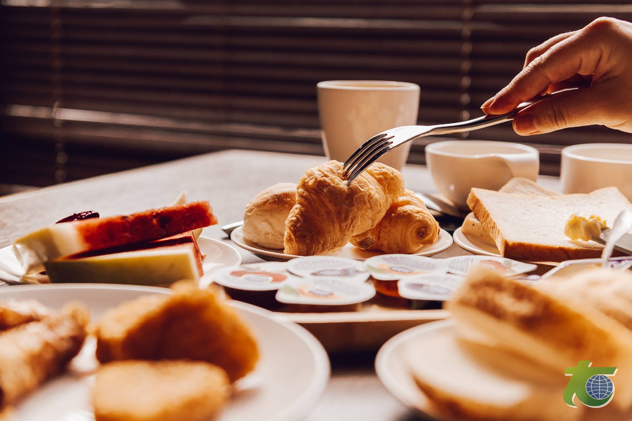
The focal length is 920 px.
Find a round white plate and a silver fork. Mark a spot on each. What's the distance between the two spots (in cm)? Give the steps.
Round white plate: at (342, 251), depth ≈ 60.2 cm
Silver fork: at (421, 131), depth ≈ 63.1 cm
Gap in the image plane ≈ 9.7 cm
Depth gap = 63.1 - 60.2 = 2.9 cm
Straight-line distance = √(gap in the image plane² + depth gap²) = √(9.7² + 2.9²) = 10.1 cm
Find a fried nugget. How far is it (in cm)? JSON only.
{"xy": [178, 331], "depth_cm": 39.2}
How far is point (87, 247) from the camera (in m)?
0.491
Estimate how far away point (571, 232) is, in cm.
58.9
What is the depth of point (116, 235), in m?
0.503
